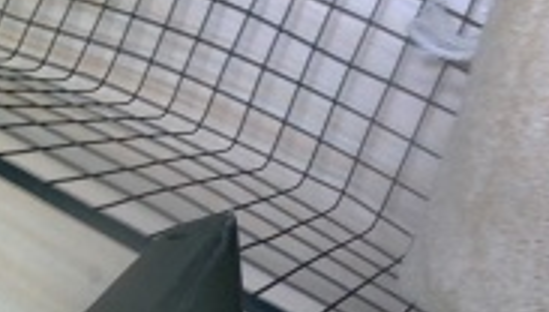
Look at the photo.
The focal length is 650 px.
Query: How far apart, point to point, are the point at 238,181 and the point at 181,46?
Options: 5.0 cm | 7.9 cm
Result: 5.0 cm
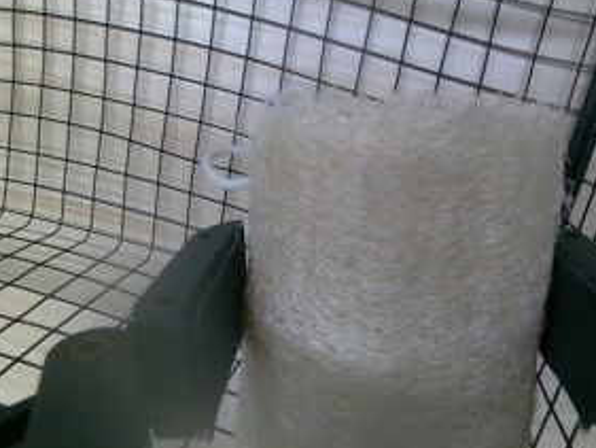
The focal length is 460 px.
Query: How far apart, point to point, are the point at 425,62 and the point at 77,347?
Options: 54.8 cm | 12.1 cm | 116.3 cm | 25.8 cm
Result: 12.1 cm
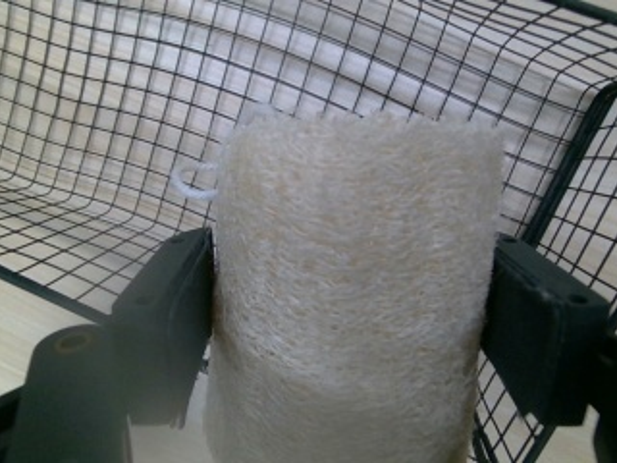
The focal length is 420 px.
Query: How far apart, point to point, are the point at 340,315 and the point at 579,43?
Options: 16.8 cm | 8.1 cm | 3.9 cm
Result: 16.8 cm
